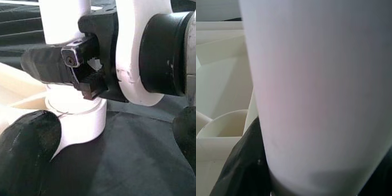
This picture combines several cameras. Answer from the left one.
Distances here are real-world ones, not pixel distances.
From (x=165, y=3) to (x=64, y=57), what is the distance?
0.057 m

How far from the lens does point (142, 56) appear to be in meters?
0.107

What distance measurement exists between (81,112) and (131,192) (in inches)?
3.24

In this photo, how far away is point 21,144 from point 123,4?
0.239 ft

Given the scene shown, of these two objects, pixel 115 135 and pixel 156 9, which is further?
pixel 115 135

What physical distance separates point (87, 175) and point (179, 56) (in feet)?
0.478

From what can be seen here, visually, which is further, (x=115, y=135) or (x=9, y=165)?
(x=115, y=135)

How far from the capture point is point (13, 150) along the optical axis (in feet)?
0.212

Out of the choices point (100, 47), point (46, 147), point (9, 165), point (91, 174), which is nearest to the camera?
point (9, 165)

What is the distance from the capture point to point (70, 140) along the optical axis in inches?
9.24

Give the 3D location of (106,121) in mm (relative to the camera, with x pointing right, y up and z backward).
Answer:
(10, -27, -266)

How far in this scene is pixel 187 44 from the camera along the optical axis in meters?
0.095

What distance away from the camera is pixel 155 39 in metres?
0.103

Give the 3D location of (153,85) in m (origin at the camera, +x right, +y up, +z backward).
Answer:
(0.026, 0.006, -0.111)

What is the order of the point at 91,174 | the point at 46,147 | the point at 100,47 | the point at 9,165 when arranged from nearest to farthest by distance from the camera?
the point at 9,165 → the point at 46,147 → the point at 100,47 → the point at 91,174

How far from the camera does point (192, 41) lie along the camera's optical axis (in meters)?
0.092

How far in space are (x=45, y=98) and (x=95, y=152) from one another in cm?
7.4

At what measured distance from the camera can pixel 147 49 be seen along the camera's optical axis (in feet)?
0.346

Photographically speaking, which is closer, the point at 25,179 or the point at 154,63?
the point at 25,179

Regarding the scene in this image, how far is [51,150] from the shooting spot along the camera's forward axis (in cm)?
8.8

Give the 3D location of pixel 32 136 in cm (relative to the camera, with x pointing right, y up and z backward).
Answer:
(-2.1, -1.3, -7.5)

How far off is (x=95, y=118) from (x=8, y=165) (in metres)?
0.168

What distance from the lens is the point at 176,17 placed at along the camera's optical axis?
3.98 inches
